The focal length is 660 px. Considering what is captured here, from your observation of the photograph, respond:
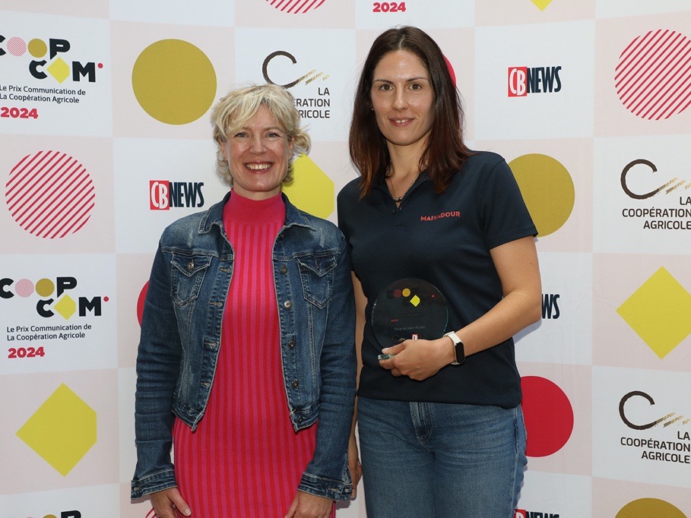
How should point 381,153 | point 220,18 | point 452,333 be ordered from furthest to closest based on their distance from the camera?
point 220,18 → point 381,153 → point 452,333

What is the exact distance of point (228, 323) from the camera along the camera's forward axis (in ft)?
5.86

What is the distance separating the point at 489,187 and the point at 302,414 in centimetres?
80

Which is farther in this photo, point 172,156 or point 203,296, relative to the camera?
point 172,156

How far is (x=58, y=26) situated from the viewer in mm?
2272

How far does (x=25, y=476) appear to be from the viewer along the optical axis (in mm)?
2289

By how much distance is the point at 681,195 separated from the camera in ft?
7.44

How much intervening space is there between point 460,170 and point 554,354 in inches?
37.4

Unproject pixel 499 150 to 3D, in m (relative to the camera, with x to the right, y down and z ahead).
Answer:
(0.56, -0.40, 2.42)

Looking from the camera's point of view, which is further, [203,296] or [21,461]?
[21,461]

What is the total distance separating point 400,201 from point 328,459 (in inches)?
29.3

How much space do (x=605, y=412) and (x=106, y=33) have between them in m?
2.22

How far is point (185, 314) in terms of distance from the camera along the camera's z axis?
1.82 meters

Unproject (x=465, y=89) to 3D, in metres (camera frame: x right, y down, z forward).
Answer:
(0.44, -0.62, 2.43)

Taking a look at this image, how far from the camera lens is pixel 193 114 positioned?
239cm

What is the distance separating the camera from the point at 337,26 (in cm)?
243

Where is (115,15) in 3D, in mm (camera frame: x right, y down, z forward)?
(-807, -856, 2312)

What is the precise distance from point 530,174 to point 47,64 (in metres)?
1.74

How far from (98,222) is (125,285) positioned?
9.5 inches

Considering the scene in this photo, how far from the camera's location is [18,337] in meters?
2.27

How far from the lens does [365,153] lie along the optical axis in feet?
6.69

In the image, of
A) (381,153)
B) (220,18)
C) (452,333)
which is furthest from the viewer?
(220,18)

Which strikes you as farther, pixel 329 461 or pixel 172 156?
pixel 172 156
